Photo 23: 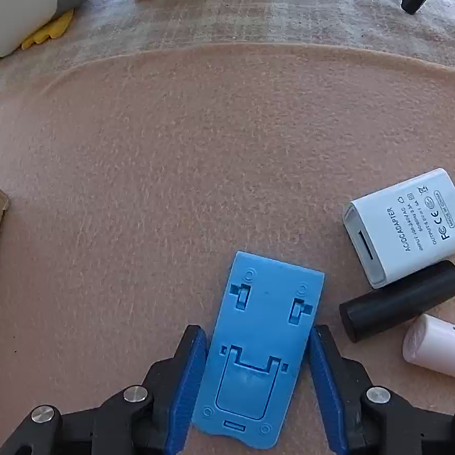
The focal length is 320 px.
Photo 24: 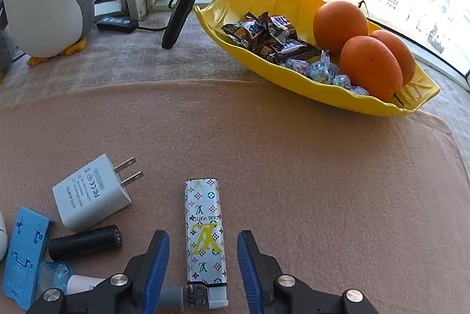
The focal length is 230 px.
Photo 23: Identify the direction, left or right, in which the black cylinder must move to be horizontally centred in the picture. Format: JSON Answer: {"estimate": "left"}
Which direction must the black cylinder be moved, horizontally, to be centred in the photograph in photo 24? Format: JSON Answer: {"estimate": "right"}
